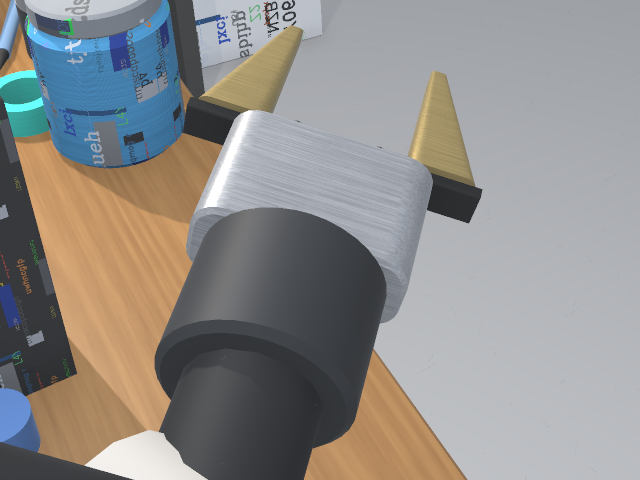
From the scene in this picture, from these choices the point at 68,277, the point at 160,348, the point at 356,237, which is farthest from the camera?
the point at 68,277

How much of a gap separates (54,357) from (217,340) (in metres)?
0.20

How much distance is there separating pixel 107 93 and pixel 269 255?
30.5cm

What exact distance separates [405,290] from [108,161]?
12.41 inches

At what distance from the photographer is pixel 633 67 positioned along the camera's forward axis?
90.78 inches

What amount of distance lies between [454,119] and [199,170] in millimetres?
242

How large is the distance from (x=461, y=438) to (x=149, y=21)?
1.07m

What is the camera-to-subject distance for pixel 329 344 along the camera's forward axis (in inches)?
14.54

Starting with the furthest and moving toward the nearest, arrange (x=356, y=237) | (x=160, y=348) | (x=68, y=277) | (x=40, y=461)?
1. (x=68, y=277)
2. (x=356, y=237)
3. (x=160, y=348)
4. (x=40, y=461)

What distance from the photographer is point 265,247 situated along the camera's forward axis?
0.39 metres

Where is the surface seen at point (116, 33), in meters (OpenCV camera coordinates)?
(-0.114, -0.115, 0.637)

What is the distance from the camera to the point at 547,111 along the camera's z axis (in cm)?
220.1

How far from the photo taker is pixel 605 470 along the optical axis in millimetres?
1540

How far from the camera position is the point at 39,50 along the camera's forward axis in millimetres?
649

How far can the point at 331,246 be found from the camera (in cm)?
39.1

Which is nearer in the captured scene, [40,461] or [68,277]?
[40,461]

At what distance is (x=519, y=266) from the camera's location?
6.113ft

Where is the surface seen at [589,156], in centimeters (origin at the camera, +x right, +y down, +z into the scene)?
(49.1, -15.2, 208.3)

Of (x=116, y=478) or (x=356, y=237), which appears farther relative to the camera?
(x=356, y=237)

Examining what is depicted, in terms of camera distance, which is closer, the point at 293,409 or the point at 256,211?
the point at 293,409

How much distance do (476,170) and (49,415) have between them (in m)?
1.59

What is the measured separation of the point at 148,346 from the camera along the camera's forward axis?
0.58 m

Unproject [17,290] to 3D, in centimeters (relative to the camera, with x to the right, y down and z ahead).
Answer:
(-13.6, 2.3, 51.4)
